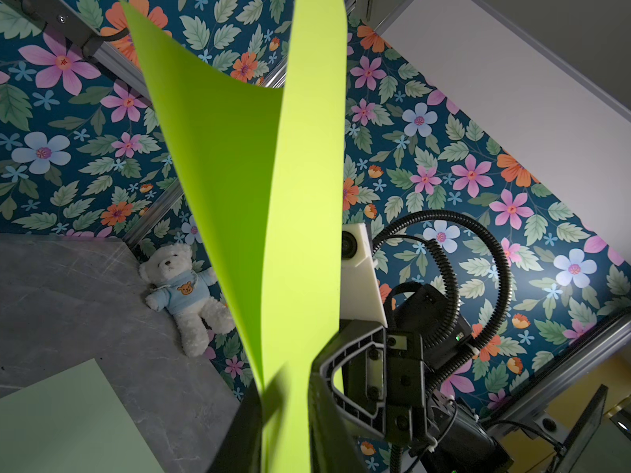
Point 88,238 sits 0.66 m from the camera.
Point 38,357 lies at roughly 0.39 m from the camera.
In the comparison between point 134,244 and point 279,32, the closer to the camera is point 279,32.
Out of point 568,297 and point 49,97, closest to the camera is point 49,97.
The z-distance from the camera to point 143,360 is 0.55 m.
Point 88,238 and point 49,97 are 0.39 m apart.
